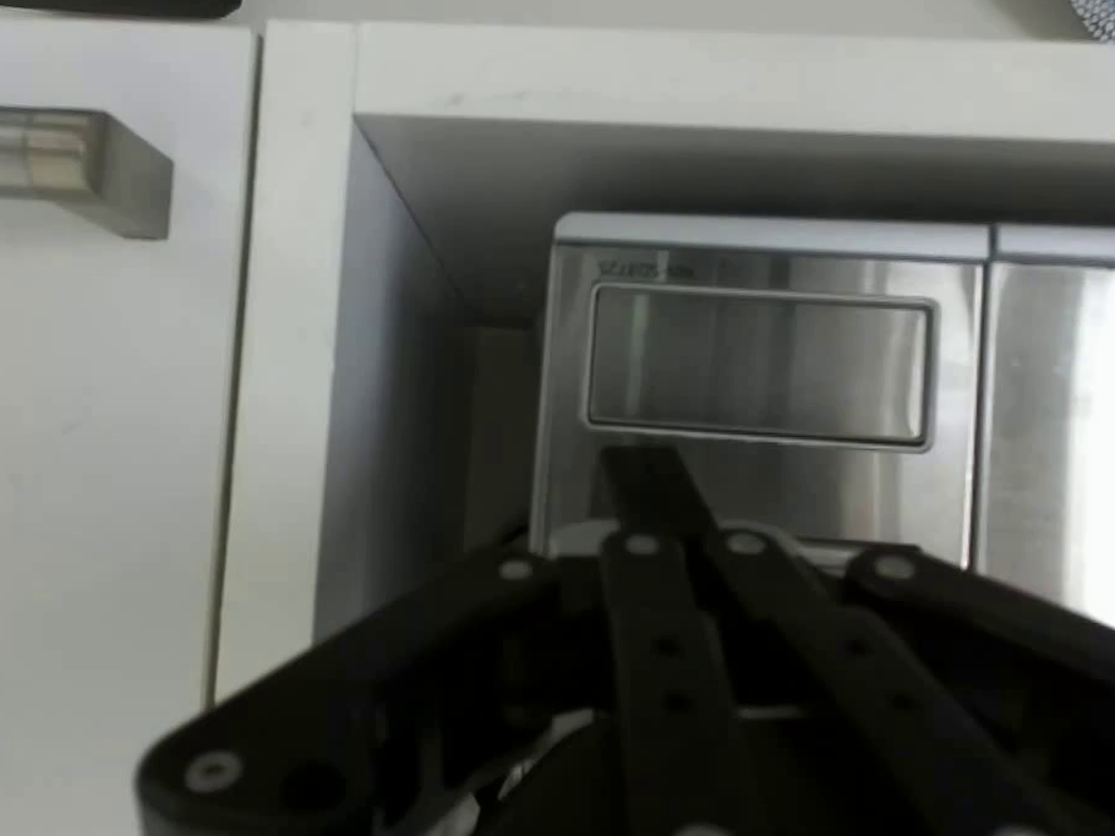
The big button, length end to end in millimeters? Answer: I'd put the big button at 70 millimetres.
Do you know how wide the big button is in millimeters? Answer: 30 millimetres
